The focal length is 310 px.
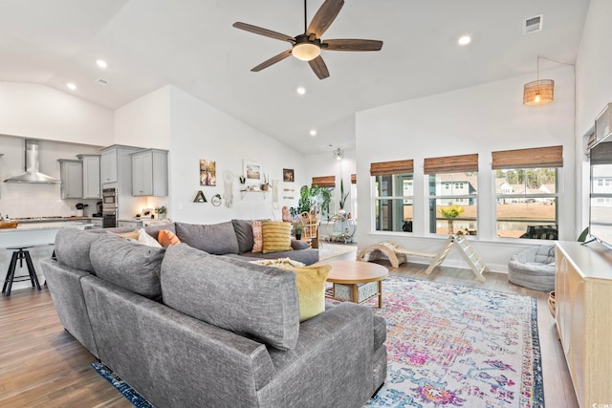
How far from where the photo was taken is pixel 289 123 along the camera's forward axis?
730cm

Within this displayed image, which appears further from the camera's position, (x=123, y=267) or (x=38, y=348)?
(x=38, y=348)

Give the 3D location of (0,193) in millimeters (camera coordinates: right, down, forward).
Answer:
(-6278, -216, 6328)

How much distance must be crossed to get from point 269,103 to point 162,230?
3.82 metres

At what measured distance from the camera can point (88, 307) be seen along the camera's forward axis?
209cm

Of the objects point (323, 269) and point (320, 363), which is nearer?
point (320, 363)

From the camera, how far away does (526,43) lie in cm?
393

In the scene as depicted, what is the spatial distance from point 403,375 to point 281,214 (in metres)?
6.77

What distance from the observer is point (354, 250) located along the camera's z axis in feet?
21.9

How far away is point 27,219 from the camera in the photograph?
6.54 meters

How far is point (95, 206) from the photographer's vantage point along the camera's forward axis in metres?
7.56

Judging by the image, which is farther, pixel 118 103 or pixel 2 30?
pixel 118 103

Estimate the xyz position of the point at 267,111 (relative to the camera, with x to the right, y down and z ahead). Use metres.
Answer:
(-0.85, -2.04, 6.78)

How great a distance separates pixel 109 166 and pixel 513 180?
25.0 ft

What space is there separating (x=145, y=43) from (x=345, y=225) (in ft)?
20.3

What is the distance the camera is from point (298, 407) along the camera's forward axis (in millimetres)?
1213

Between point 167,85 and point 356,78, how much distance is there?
366cm

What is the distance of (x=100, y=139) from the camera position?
723 centimetres

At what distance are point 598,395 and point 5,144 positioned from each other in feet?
30.4

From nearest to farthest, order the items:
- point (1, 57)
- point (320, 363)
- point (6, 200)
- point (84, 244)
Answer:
point (320, 363) → point (84, 244) → point (1, 57) → point (6, 200)

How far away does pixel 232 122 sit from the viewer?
7301mm

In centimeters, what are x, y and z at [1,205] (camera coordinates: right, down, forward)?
(-629, 4, 636)

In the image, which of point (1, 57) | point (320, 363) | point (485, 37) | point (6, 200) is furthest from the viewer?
point (6, 200)
